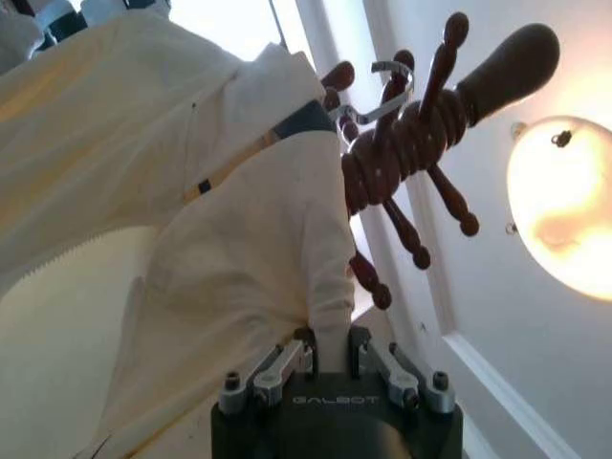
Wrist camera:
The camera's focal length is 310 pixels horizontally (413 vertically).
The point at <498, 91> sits 19.6 in from the camera.
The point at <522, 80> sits 19.7 in from the camera.
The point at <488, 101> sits 19.6 in from the camera.
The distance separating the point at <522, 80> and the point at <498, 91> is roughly 1.7 in.
